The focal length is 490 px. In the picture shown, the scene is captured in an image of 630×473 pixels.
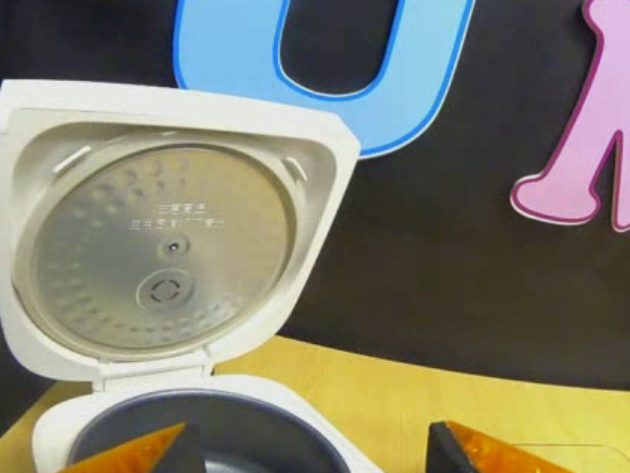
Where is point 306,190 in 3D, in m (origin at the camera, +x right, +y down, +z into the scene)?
(-0.006, -0.036, 0.336)

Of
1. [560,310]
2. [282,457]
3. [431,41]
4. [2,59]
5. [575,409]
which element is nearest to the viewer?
[282,457]

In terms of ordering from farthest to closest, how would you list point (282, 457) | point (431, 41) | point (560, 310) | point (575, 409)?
point (575, 409) > point (560, 310) > point (431, 41) > point (282, 457)

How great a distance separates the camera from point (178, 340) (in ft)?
1.171

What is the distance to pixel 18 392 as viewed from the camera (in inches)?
26.71

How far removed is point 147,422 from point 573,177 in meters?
0.504

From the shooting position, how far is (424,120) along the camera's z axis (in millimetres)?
462

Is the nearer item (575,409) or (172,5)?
(172,5)

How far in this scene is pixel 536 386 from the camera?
70.9 centimetres

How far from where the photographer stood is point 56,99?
0.645ft

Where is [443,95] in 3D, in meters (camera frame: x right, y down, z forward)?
(0.128, -0.159, 0.445)

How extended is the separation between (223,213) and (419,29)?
11.00 inches

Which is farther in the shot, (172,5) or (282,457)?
(172,5)

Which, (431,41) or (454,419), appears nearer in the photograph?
(431,41)

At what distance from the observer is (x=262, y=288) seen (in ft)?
1.238

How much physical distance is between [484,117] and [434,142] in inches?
2.37

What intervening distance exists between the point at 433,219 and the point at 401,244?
54mm

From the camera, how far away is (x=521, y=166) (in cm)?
48.0

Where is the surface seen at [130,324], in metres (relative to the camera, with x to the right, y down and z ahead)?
(-0.132, 0.072, 0.321)

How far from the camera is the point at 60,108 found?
0.648 ft

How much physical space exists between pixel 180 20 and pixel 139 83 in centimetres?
9.2

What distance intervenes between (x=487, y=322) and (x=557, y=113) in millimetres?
338

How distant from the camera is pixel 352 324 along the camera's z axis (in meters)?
0.656
